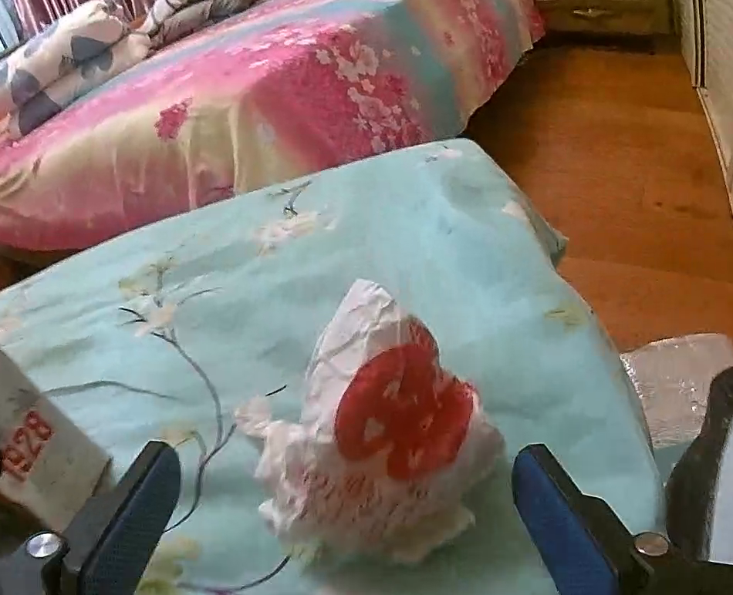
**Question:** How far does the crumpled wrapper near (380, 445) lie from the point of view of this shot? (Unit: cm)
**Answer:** 9.7 cm

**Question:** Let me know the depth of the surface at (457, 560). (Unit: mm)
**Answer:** 108 mm

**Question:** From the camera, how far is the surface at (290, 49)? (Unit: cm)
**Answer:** 62.8 cm

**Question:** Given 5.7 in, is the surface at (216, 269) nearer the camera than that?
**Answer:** No

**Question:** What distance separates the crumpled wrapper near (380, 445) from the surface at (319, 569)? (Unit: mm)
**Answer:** 50 mm

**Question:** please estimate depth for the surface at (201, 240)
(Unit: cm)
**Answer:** 26.5 cm

